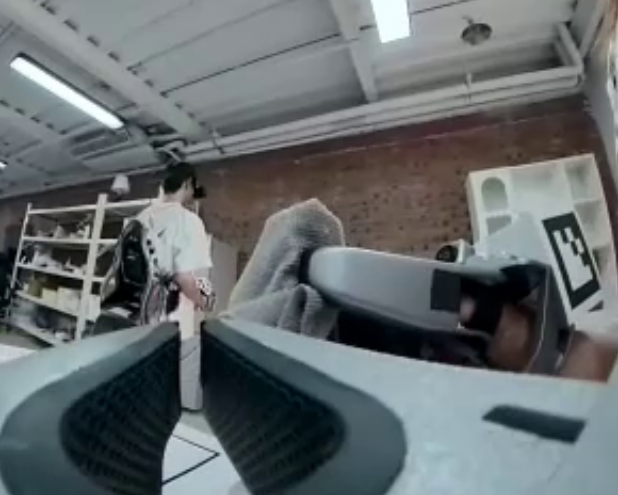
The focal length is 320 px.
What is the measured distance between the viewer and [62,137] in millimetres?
3315

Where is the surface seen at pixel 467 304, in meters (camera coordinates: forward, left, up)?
(0.183, -0.085, -0.032)

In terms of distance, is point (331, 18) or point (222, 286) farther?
point (222, 286)

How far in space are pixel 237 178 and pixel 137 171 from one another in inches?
64.00

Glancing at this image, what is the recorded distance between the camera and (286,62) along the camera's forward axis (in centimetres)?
242.1

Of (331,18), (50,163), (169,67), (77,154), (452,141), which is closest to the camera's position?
(331,18)

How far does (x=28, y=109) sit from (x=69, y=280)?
7.822 ft

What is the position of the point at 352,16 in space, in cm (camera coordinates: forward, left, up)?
(186.4, -39.3, 147.2)

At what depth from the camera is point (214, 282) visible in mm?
2856

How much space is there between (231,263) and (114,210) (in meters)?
1.552

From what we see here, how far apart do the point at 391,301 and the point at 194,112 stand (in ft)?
11.751

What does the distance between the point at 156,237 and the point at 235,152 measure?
218.2cm

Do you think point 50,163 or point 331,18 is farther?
point 50,163

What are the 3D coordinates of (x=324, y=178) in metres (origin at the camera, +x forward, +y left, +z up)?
(3.197, -0.170, 0.662)

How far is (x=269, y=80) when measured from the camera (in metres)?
2.725

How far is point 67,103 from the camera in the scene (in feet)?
8.752

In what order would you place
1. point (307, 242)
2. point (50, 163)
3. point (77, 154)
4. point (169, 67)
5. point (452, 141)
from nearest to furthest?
1. point (307, 242)
2. point (169, 67)
3. point (452, 141)
4. point (77, 154)
5. point (50, 163)

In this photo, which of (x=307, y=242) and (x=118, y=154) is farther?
(x=118, y=154)

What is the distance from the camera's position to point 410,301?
0.170 metres

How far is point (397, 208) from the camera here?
2985 mm

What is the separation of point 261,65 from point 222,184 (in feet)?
4.893

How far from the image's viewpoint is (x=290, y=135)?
3.086 meters

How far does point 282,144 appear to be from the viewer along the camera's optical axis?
3206mm
